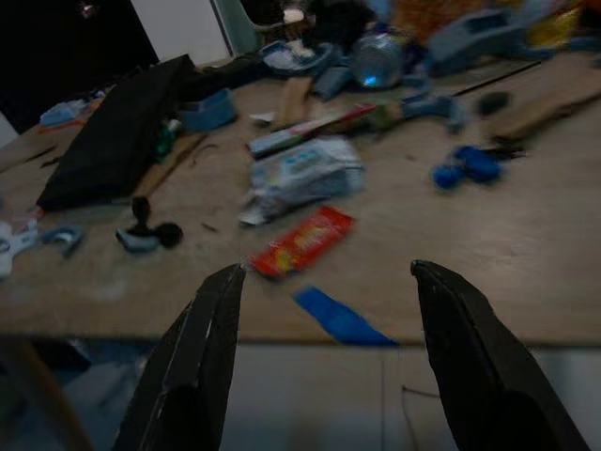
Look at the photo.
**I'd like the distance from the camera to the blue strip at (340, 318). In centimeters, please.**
20.2

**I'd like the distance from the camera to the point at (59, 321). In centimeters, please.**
27.0

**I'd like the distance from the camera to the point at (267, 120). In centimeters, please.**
44.7

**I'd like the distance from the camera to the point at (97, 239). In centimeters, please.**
34.2

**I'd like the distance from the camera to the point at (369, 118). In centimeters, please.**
35.3

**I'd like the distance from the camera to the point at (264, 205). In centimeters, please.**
29.2

